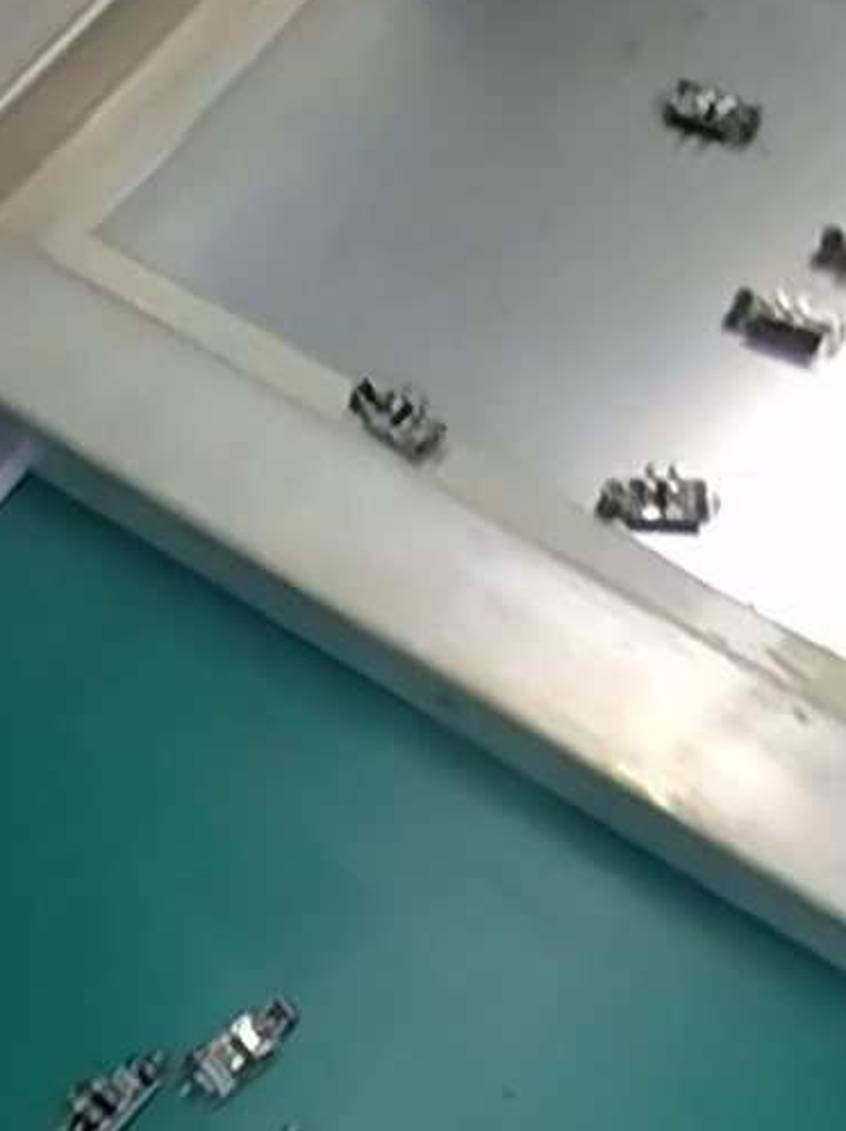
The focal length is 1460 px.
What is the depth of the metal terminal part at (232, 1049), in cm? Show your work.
Edge pixels: (186, 1095), (292, 1005)
Physical span ~ 2.7 cm
Span in the image = sqrt((292 - 186)**2 + (1095 - 1005)**2) = 139 px
Distance from the camera = focal length * physical span / span in the image = 1460 * 2.7 / 139 = 28.4 cm
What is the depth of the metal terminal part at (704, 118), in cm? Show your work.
Edge pixels: (659, 98), (760, 129)
Physical span ~ 2.7 cm
Span in the image = sqrt((760 - 659)**2 + (129 - 98)**2) = 106 px
Distance from the camera = focal length * physical span / span in the image = 1460 * 2.7 / 106 = 37.2 cm
